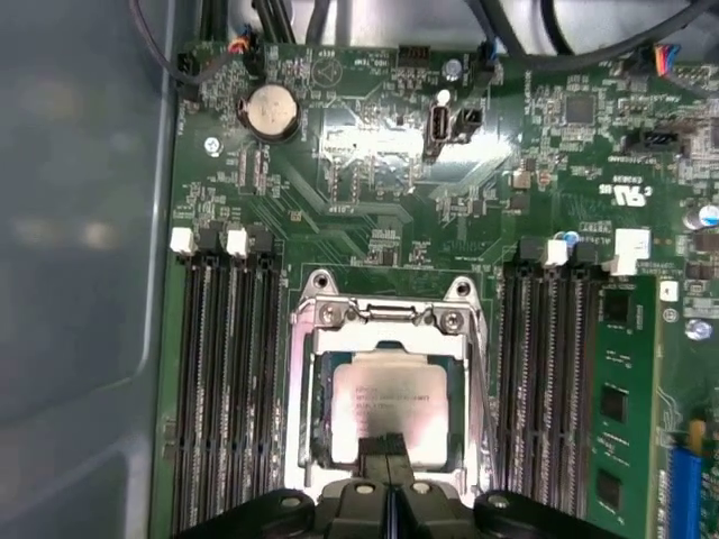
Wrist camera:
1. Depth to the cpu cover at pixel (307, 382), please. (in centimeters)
17.2 centimeters
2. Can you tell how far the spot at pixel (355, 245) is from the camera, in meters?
0.177 meters
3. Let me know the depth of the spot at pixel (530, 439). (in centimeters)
17.0 centimeters
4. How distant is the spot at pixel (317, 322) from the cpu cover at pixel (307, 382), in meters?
0.024 meters
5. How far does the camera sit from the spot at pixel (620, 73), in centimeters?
17.7 centimeters
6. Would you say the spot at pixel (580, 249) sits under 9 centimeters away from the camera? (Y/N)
N
